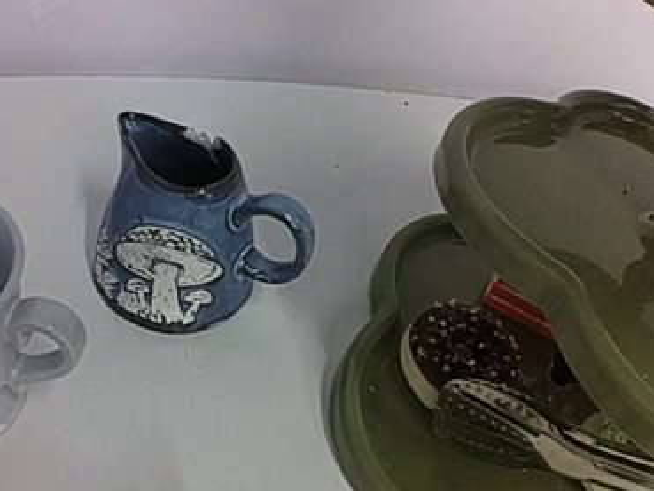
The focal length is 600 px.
Input: Can you tell how far pixel (208, 15) is from the camera? Report lengths in centimeters. Just the number.
Output: 48.5
Input: Compare the depth of the green stand seen at (591, 206) and pixel (48, 279); which is closer to the camera?
Output: green stand seen at (591, 206)
Input: Pixel (608, 4) vs pixel (225, 179): is the first one farther from the camera? Yes or no?
Output: Yes.
Input: Is the distance from the camera to pixel (307, 351) greater than the distance to pixel (94, 103)? Yes or no?
Output: No.
Input: Any idea how far pixel (208, 15) is from the green stand seen at (591, 206)? Report lengths in centimeters. Just the number.
Output: 36.2
Input: Give the 3D distance separating pixel (307, 351) and pixel (48, 279). Report lengths in centimeters. Just the number.
Output: 15.3
Input: What's the depth to pixel (218, 153)? Report lengths in centimeters. Just the number.
Output: 30.2
